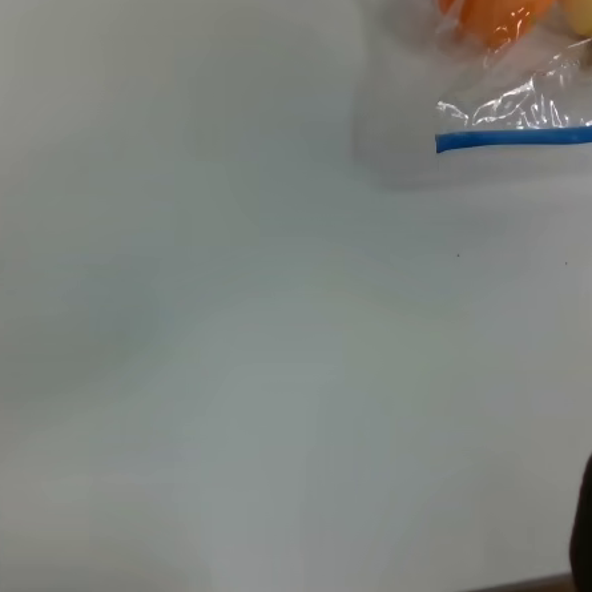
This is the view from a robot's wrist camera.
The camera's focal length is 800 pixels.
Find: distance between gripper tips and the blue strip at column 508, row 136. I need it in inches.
15.2 in.

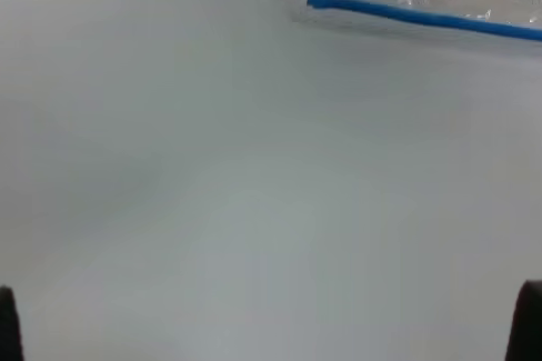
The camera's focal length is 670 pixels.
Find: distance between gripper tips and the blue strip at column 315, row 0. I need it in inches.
15.0 in.

